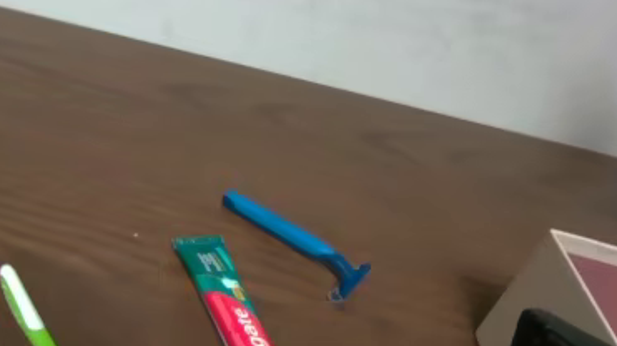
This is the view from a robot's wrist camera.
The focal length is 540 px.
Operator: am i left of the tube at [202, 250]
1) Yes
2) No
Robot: 2
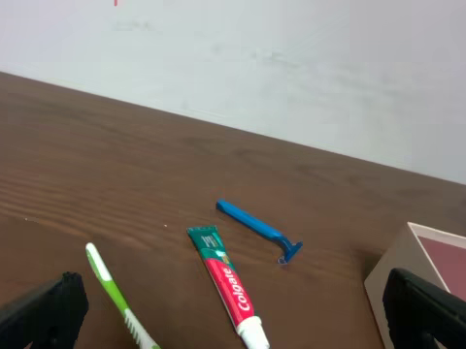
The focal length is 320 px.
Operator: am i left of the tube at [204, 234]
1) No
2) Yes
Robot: 1
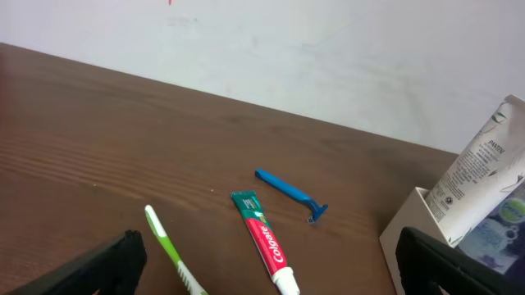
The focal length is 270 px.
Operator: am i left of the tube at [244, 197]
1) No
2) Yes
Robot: 1
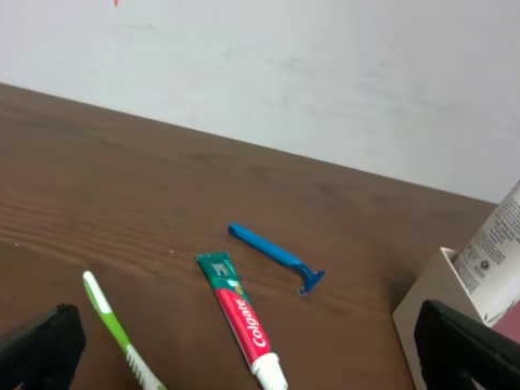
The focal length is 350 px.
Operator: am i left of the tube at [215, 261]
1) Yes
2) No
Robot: 2
